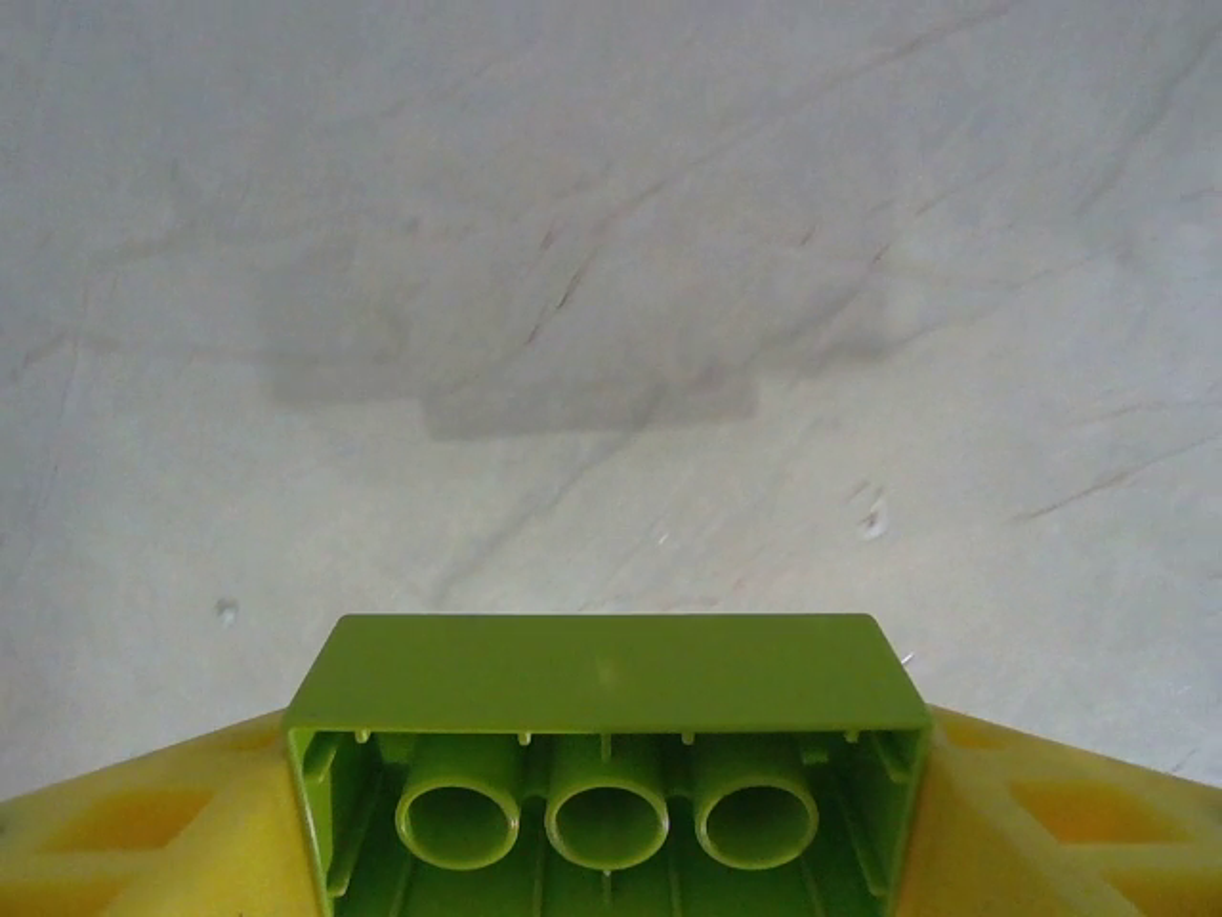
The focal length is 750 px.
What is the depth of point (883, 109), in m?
0.141
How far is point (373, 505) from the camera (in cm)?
15.1
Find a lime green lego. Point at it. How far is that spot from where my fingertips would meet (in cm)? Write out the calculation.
Where the fingertips would meet: pixel (606, 744), depth ~ 9.3 cm
Lime green lego: pixel (634, 765), depth ~ 7.8 cm
Forward = object depth - fingertip depth = 7.8 - 9.3 = -1.5 cm
Right of the fingertips ~ 0.3 cm
Down from the fingertips ~ -0.3 cm
Straight-line distance = sqrt(forward**2 + right**2 + down**2) = sqrt((-1.5)**2 + 0.3**2 + (-0.3)**2) = 1.6 cm
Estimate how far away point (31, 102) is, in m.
0.130
